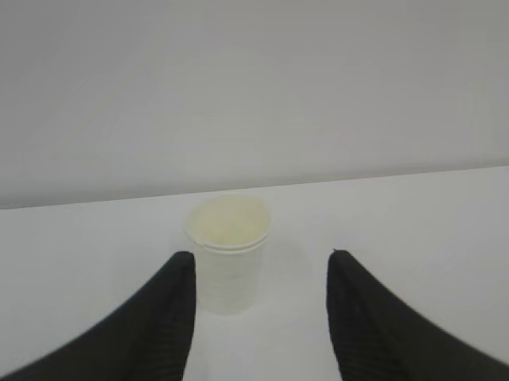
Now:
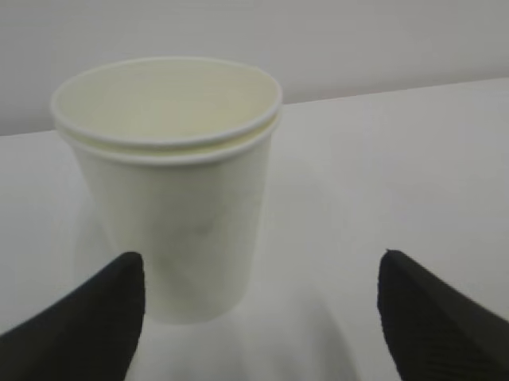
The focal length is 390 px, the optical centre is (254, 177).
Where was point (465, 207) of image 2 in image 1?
[376, 268]
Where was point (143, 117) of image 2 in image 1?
[209, 221]
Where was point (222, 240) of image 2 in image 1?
[240, 282]
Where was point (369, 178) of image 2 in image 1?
[327, 245]
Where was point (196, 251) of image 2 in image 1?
[229, 285]
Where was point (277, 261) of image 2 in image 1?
[267, 291]
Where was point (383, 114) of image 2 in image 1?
[350, 197]
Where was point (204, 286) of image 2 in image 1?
[231, 300]
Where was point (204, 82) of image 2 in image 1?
[237, 204]
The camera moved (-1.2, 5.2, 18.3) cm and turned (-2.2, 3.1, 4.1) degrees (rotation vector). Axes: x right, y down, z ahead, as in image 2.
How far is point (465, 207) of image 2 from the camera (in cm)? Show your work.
Match in image 1: (376, 268)
Lens distortion: small
Without the rotation = (376, 268) rotated by (2.2, -3.1, -4.1) degrees = (358, 243)
Parallax in x = 358 − 465 = -107 px
Pixels from centre = 358 − 254 = 104 px
Depth = (focal length × move right − pixels from centre × move ahead) / parallax = (390 × (-1.2) − 104 × 18.3) / (-107) = (-468 − 1903.2) / (-107) = -2371.2 / (-107) = 22.2 cm
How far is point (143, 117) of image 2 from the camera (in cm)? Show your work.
Match in image 1: (209, 221)
Lens distortion: small
Without the rotation = (209, 221) rotated by (2.2, -3.1, -4.1) degrees = (190, 210)
Parallax in y = 210 − 117 = 93 px
Pixels from centre = 210 − 177 = 33 px
Depth = (focal length × move down − pixels from centre × move ahead) / parallax = (390 × 5.2 − 33 × 18.3) / 93 = (2028 − 603.9) / 93 = 1424.1 / 93 = 15.3 cm
